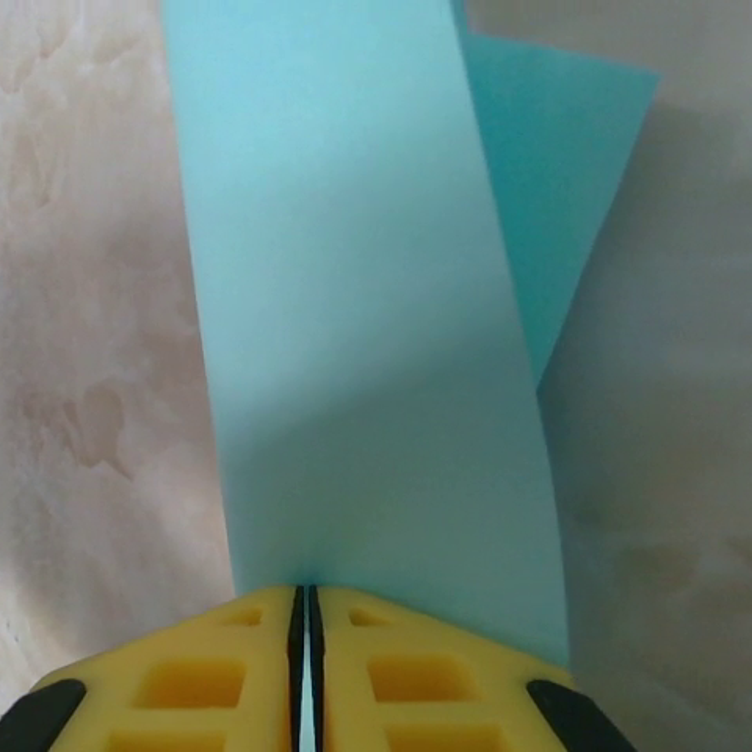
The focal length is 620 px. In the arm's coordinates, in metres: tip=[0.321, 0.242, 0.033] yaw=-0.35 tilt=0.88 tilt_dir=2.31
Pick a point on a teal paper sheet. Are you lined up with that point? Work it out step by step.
Teal paper sheet: pixel (383, 453)
Where the gripper would land, going straight down: (398, 575)
Error right in the image ≈ 0.012 m (measured in the arm's xy plane; from this camera angle, the point appears left of the landing spot)
Error up in the image ≈ 0.026 m
Image right, in the arm's axes = (cos(yaw), sin(yaw)) = (cos(-0.35), sin(-0.35)) = (0.939, -0.343)
Image up, in the arm's axes = (-sin(yaw), cos(yaw)) = (0.343, 0.939)
Move = error right × image right + error up × image up = 0.012 × (0.939, -0.343) + 0.026 × (0.343, 0.939) = (0.020, 0.020) m
New position = tip + move = (0.321, 0.242) + (0.020, 0.020) = (0.341, 0.262) m
Length of the move = √(0.020² + 0.020²) = 0.028 m
Lined up (within 0.02 m)? 0.028 ≥ 0.02, so no
